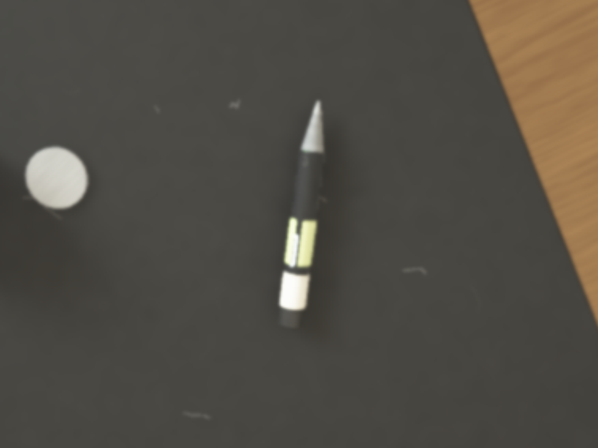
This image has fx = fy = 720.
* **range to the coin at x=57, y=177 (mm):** 291
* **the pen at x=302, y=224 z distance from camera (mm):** 293
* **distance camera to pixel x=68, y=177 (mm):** 291
